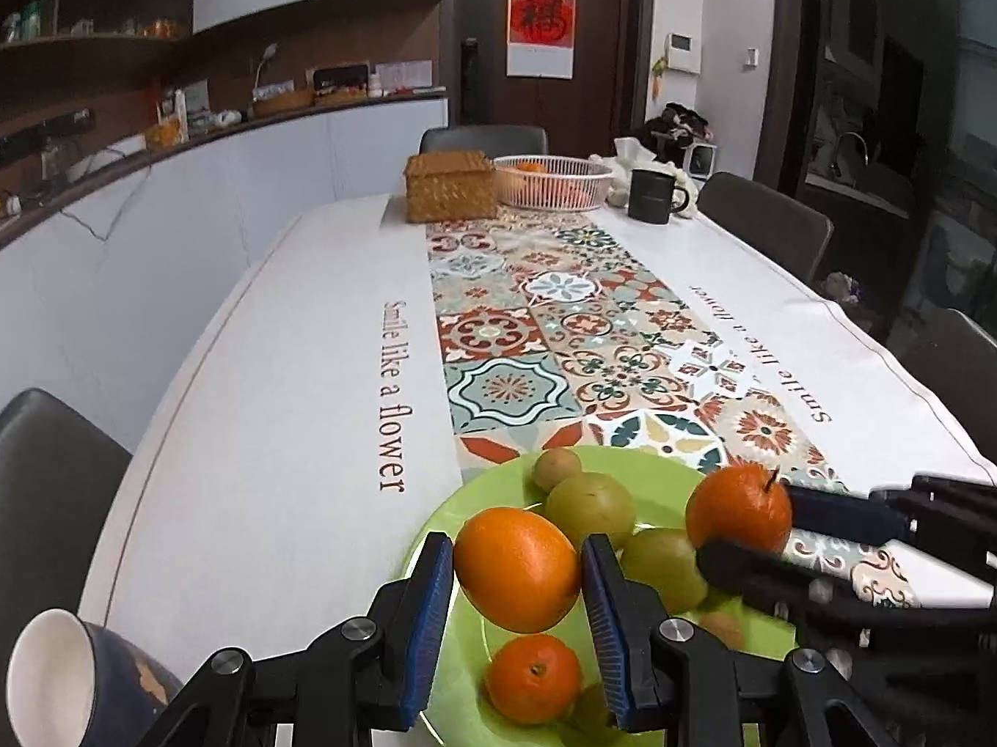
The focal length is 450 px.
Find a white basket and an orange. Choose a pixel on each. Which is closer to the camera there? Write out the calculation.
White basket: pixel (572, 182), depth ≈ 74.8 cm
Orange: pixel (515, 567), depth ≈ 11.0 cm
Comparison: 11.0 < 74.8
Closer: orange
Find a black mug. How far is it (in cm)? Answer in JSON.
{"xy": [650, 199], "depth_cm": 73.1}
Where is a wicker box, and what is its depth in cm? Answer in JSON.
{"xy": [450, 186], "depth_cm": 67.6}
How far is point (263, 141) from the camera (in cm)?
128.7
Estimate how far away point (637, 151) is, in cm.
82.2
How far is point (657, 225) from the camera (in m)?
0.757
